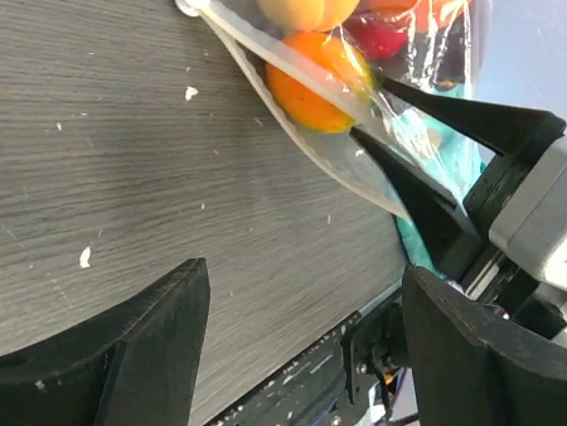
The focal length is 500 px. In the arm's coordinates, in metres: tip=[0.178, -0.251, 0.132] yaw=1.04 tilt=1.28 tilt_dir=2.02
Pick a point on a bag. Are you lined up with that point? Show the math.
Bag: at (324, 0)
Where the gripper would land if lowered straight down: (54, 258)
Gap right in the image ≈ 0.115 m
Gap up in the image ≈ 0.144 m
Image right, in the arm's axes = (cos(yaw), sin(yaw)) = (cos(1.04), sin(1.04)) = (0.506, 0.862)
Image up, in the arm's axes = (-sin(yaw), cos(yaw)) = (-0.862, 0.506)
Move = gap right × image right + gap up × image up = 0.115 × (0.506, 0.862) + 0.144 × (-0.862, 0.506) = (-0.066, 0.172) m
Goal = tip + move = (0.178, -0.251) + (-0.066, 0.172) = (0.112, -0.079) m
Length of the move = √((-0.066)² + 0.172²) = 0.184 m
Lined up (within 0.02 m)? 0.184 ≥ 0.02, so no
